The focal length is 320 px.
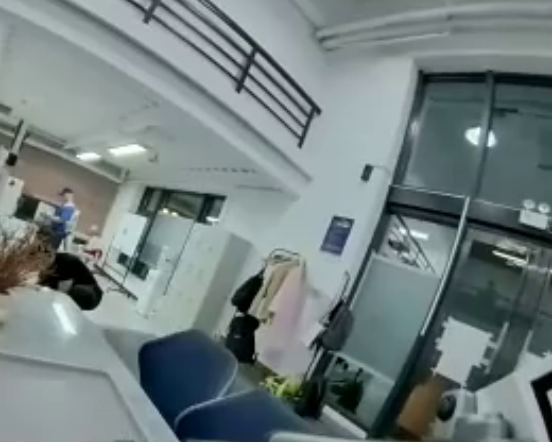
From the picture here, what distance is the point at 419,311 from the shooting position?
11.083 feet

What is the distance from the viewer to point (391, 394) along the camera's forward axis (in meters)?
3.077

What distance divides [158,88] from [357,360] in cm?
344.9

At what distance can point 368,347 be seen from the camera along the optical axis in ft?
11.478

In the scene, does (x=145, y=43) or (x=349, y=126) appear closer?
(x=145, y=43)

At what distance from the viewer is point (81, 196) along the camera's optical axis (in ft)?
18.113

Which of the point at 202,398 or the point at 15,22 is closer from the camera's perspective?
the point at 202,398

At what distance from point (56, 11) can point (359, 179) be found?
11.483 feet

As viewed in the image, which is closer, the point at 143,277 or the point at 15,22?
the point at 15,22

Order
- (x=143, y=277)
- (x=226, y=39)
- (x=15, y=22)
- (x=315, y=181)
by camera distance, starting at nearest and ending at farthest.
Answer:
(x=15, y=22) → (x=226, y=39) → (x=315, y=181) → (x=143, y=277)

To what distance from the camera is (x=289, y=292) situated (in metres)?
3.474

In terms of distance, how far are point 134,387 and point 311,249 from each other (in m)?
3.522

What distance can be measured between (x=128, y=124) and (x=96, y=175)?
213.4 centimetres

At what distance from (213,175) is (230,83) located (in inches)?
77.64

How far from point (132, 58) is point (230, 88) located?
1063 millimetres

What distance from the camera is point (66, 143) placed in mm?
5141

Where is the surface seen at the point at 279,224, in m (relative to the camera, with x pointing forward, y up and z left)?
(4.477, -0.040, -0.047)

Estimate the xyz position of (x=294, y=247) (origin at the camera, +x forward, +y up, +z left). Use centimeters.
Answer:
(418.4, -32.8, -23.2)

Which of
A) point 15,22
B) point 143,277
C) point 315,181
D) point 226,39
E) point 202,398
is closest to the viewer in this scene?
point 202,398

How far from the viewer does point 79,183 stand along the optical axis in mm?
5377

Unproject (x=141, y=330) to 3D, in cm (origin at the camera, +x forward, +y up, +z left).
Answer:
(374.7, -141.2, 170.6)

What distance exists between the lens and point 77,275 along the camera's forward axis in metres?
2.343

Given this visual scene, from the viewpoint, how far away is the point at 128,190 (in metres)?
5.870
